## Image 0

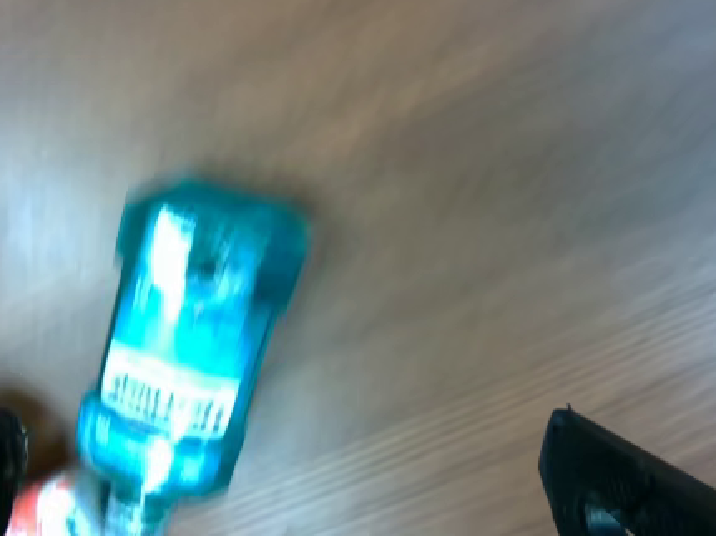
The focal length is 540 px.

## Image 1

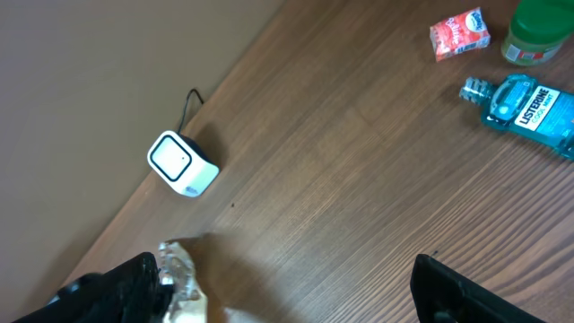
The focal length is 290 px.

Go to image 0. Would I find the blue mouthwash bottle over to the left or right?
left
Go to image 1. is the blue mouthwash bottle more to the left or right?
right
